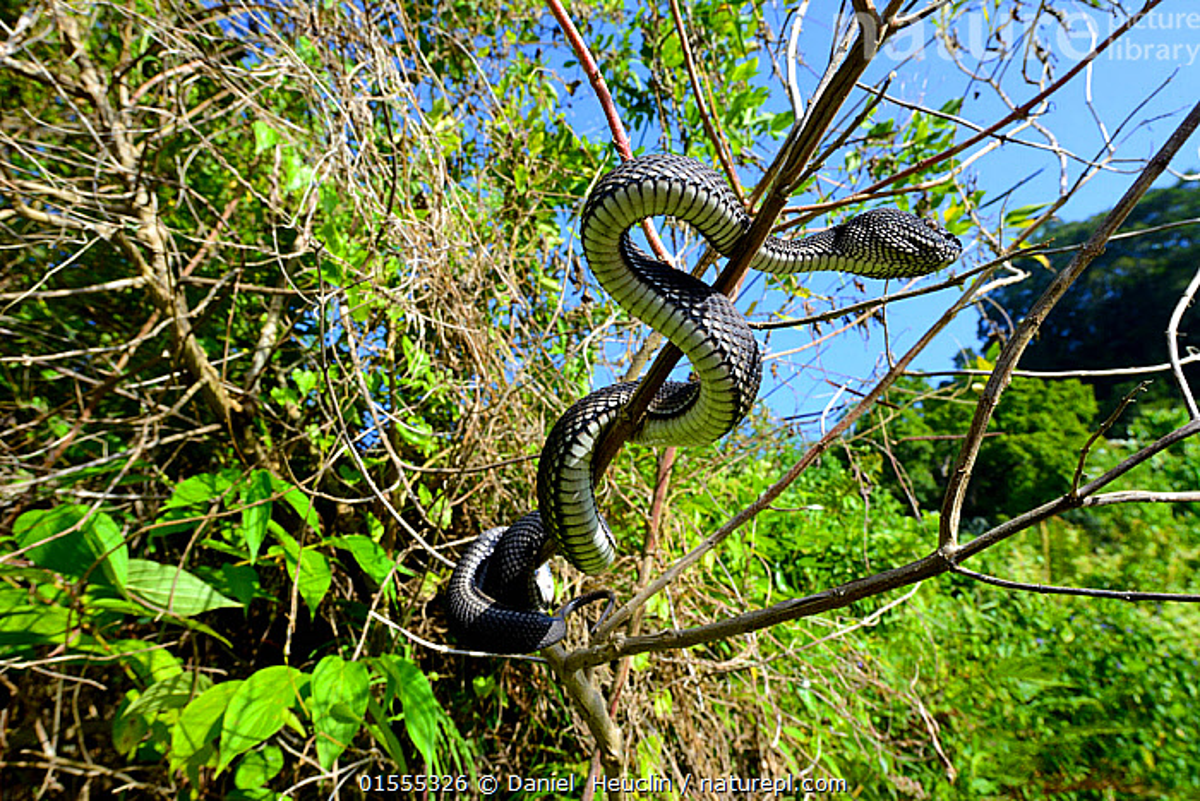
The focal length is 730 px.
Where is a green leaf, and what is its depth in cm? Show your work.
Position in the image: (174, 589)
Opposite edges: (129, 573), (240, 604)
Size in pixels = √((240 - 129)² + (604 - 573)²) = 115 px
True size ≈ 8.0 cm
Distance from the camera = focal length · true size / size in pixels = 730 · 8.0 / 115 = 50.8 cm
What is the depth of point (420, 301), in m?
0.653
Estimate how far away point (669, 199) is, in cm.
34.5
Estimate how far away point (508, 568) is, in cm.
48.4
